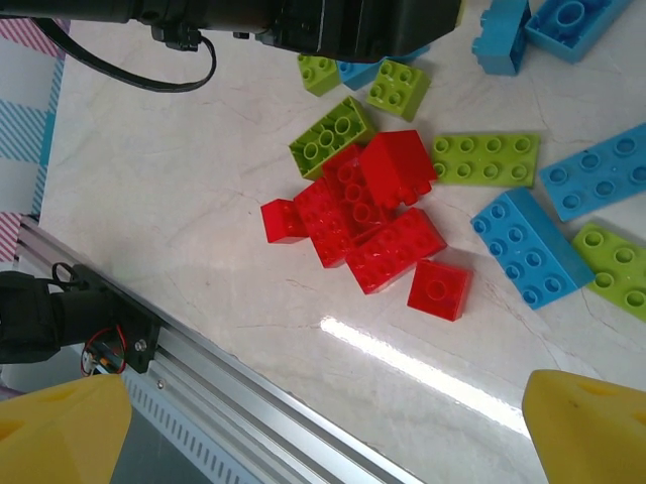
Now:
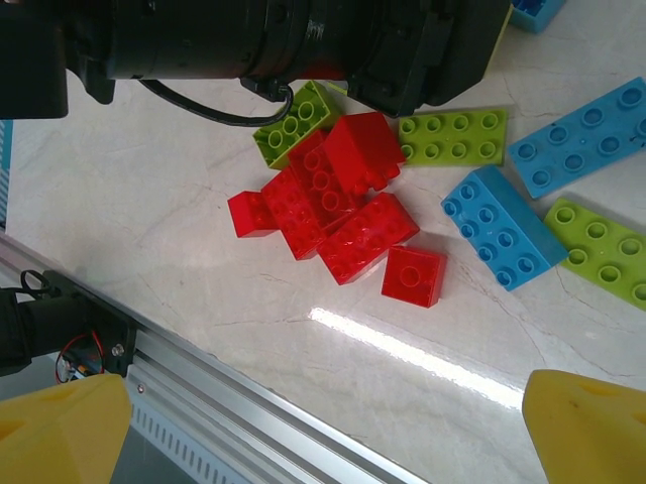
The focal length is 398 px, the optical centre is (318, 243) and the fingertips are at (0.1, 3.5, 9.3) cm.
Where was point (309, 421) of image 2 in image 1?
[325, 426]
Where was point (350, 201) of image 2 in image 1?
[381, 214]
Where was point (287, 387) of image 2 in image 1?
[306, 392]
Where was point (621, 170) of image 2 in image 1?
out of view
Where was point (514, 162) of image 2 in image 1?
[544, 186]
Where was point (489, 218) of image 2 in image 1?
[518, 237]
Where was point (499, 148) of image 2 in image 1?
[530, 171]
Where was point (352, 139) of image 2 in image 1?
[387, 155]
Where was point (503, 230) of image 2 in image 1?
[531, 250]
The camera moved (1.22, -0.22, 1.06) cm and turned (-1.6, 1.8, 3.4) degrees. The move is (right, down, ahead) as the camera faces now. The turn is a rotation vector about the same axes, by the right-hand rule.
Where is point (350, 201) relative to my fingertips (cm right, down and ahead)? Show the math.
Same point in image 1: (381, 214)
Lens distortion: small
Without the rotation = (381, 214) rotated by (1.6, -1.8, -3.4) degrees = (366, 200)
Disparity in x = 366 − 350 = 16 px
Pixels from centre = 366 − 318 = 48 px
Depth = (focal length × move right − pixels from centre × move ahead) / disparity = (398 × 1.22 − 48 × 1.06) / 16 = (485.56 − 50.88) / 16 = 434.68 / 16 = 27.2 cm
Right of the camera = (x − centre x) × depth / focal length = (350 − 318) × 27.2 / 398 = 2.2 cm
Down from the camera = (y − centre y) × depth / focal length = (201 − 243) × 27.2 / 398 = -2.9 cm
From the fingertips = (right, down, depth) − fingertips = (2.2, -2.9, 27.2) − (0.1, 3.5, 9.3) = (2.1, -6.4, 17.9) cm
Would closing now pinch that exact spot? no
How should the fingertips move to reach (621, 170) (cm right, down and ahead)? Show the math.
Same point in image 1: out of view, so can't triangulate
Depth by eye ≈ 20.2 cm
Right of the camera ≈ 15.6 cm
Down from the camera ≈ -3.7 cm
From the fingertips = (right, down, depth) − fingertips = (15.6, -3.7, 20.2) − (0.1, 3.5, 9.3) = (15.5, -7.2, 10.9) cm
Would closing now pinch that exact spot? no
